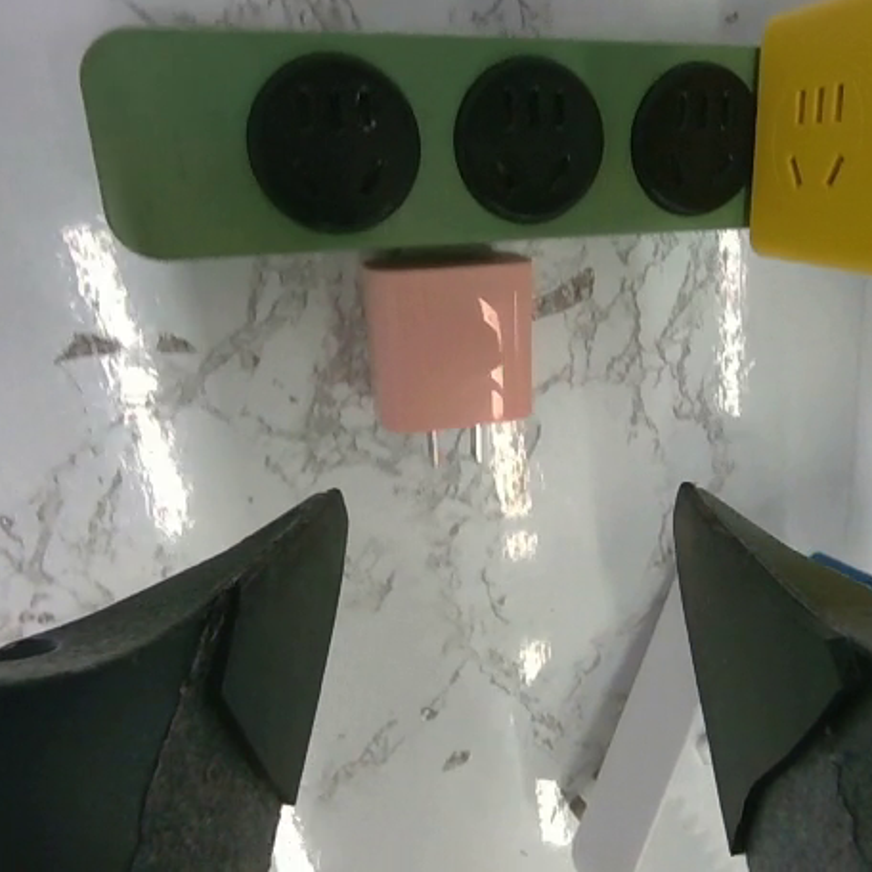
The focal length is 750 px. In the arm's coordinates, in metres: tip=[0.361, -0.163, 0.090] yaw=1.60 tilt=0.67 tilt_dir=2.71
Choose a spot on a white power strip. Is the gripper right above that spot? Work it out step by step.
White power strip: pixel (651, 819)
Going straight down, the gripper lands at: (445, 435)
Error right in the picture ~ 0.063 m
Error up in the picture ~ -0.138 m
Picture right, in the arm's axes = (cos(yaw), sin(yaw)) = (cos(1.60), sin(1.60)) = (-0.029, 1.000)
Picture up, in the arm's axes = (-sin(yaw), cos(yaw)) = (-1.000, -0.029)
Move = error right * picture right + error up * picture up = 0.063 * (-0.029, 1.000) + (-0.138) * (-1.000, -0.029) = (0.136, 0.067) m
New position = tip + move = (0.361, -0.163) + (0.136, 0.067) = (0.497, -0.096) m
Distance to move = sqrt(0.136**2 + 0.067**2) = 0.152 m
Lined up (within 0.02 m)? 0.152 >= 0.02, so no
